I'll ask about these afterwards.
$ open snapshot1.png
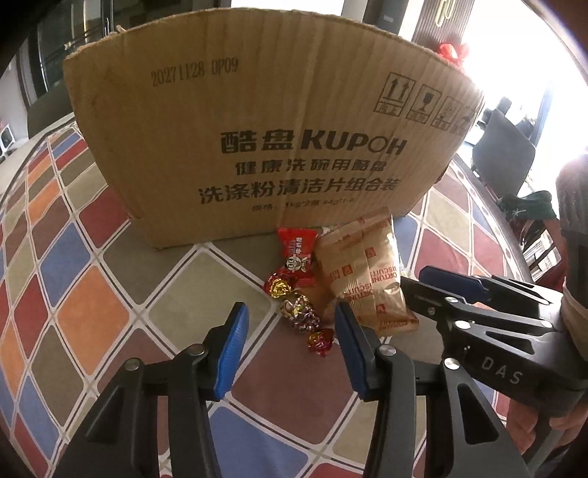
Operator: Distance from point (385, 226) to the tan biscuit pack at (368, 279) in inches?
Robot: Approximately 1.5 inches.
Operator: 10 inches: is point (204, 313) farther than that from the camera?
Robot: No.
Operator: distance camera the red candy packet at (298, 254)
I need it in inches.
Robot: Approximately 6.1 inches.
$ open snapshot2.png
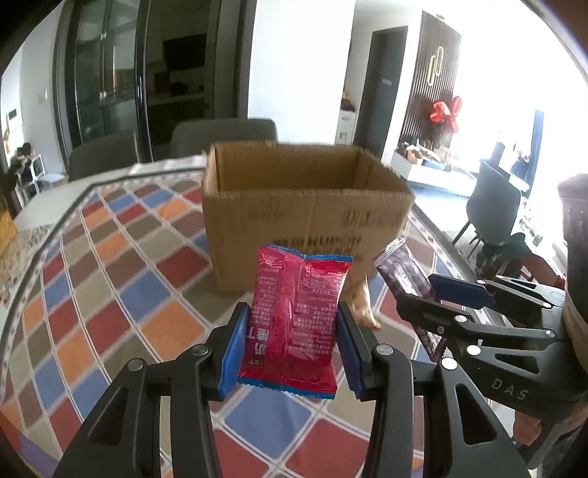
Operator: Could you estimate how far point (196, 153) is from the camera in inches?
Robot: Approximately 25.7 inches.
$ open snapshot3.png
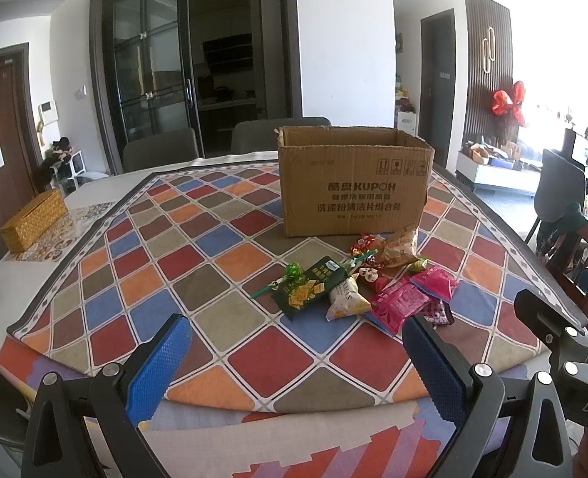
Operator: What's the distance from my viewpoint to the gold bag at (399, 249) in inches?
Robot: Approximately 12.4 inches.
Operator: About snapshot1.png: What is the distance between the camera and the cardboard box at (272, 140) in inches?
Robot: Approximately 3.7 inches.
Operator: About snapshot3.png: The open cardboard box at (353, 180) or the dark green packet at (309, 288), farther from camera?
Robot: The open cardboard box.
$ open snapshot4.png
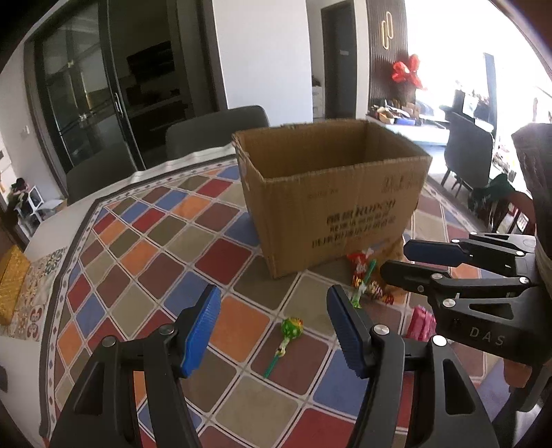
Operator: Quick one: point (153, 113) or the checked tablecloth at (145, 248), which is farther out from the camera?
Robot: Point (153, 113).
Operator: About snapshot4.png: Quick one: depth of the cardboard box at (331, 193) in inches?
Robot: Approximately 7.7 inches.
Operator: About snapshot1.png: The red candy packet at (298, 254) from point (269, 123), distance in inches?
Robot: Approximately 3.5 inches.
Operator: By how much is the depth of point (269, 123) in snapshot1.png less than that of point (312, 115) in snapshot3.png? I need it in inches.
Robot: 54.0 inches.
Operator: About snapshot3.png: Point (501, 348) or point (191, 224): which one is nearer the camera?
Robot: Point (501, 348).
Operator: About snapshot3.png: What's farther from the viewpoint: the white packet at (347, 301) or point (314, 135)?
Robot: Point (314, 135).
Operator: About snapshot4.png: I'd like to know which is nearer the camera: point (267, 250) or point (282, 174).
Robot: Point (267, 250).
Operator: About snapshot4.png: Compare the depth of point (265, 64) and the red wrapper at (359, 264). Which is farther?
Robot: Point (265, 64).
